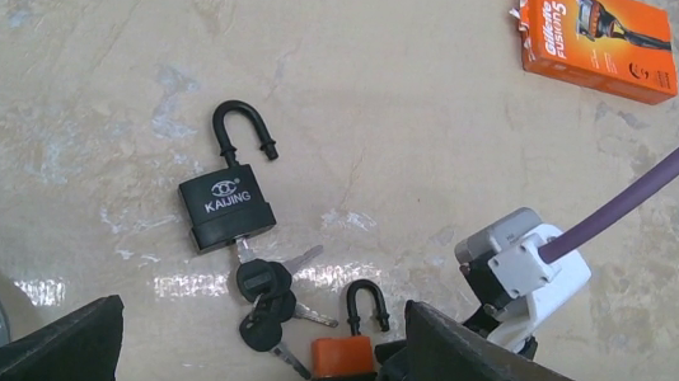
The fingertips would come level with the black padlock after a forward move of 15.0 cm.
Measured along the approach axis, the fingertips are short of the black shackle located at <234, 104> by 23.1 cm.
